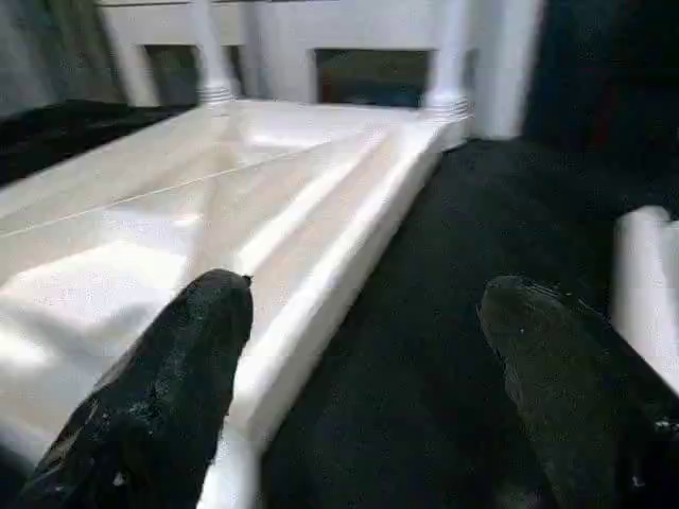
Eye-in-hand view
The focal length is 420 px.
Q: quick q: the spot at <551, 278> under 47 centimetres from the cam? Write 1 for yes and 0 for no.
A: 1
